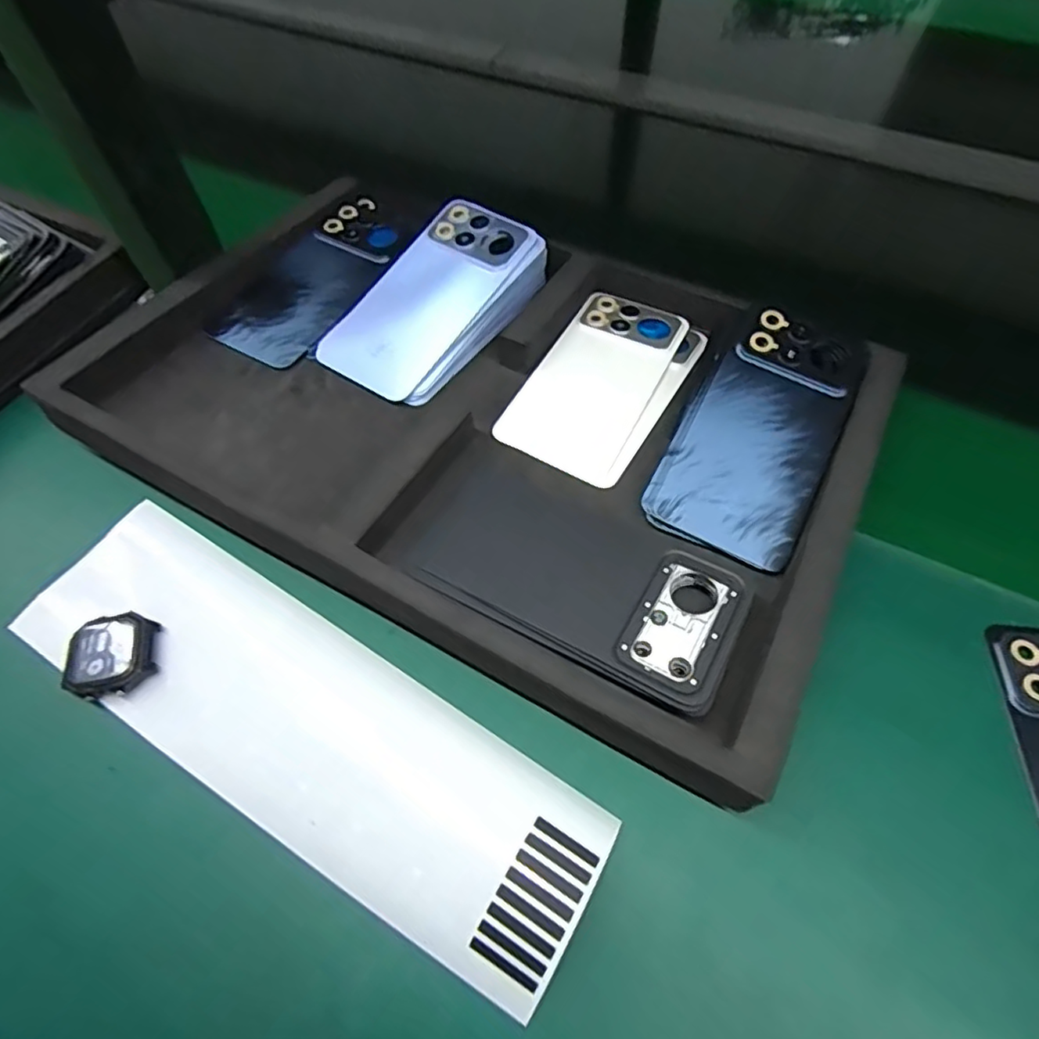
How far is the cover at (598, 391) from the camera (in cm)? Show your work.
Edges: (652, 307), (547, 464)
Physical size ≈ 12.3 cm
Size in the image = √((652 − 547)² + (464 − 307)²) = 189 px
Focal length ≈ 600 px
Depth = focal length × physical size ÷ size in the image = 600 × 12.3 ÷ 189 = 39.0 cm
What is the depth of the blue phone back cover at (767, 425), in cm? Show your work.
Edges: (805, 321), (708, 547)
Physical size ≈ 13.7 cm
Size in the image = √((805 − 708)² + (547 − 321)²) = 246 px
Depth = focal length × physical size ÷ size in the image = 600 × 13.7 ÷ 246 = 33.4 cm
